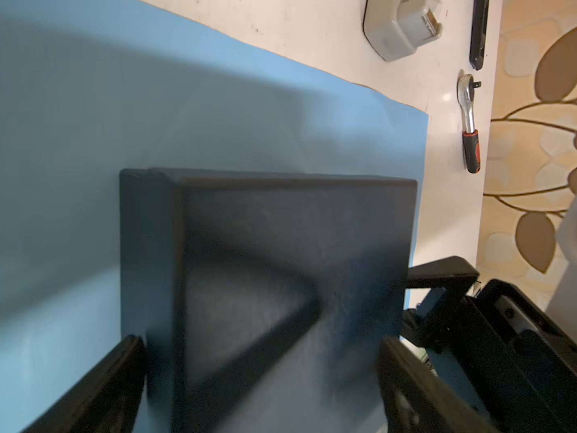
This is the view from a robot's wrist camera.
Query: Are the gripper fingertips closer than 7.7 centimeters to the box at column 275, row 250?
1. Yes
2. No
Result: 1.
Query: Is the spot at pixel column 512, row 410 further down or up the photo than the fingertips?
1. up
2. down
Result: 2.
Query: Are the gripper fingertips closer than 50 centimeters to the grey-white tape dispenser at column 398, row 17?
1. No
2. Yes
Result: 2.
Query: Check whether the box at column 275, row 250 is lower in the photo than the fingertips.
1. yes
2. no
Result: 2.
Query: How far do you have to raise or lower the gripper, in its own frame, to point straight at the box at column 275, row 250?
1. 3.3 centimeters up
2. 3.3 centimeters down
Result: 1.
